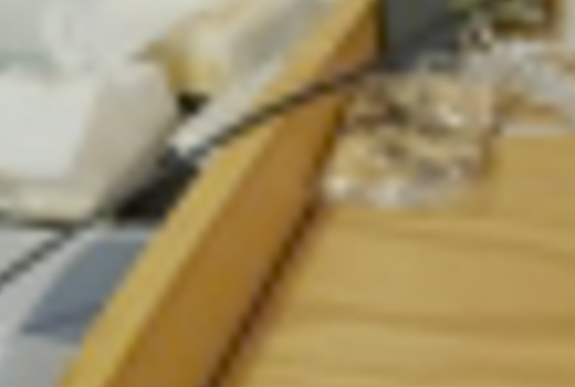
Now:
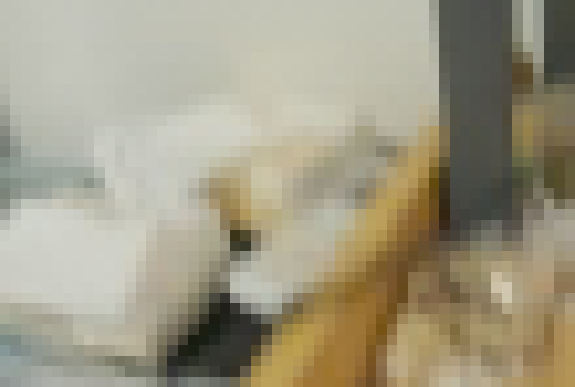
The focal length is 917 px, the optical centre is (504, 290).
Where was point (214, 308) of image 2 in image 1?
[161, 166]
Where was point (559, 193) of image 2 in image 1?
[498, 28]
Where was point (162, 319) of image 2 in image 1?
[109, 178]
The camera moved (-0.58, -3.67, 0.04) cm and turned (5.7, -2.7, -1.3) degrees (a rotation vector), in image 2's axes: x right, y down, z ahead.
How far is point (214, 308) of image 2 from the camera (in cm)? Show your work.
In image 1: (161, 166)
Lens distortion: too large to triangulate
Depth ≈ 55.6 cm
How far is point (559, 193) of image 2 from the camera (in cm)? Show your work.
In image 1: (498, 28)
Lens distortion: too large to triangulate
Depth ≈ 43.7 cm
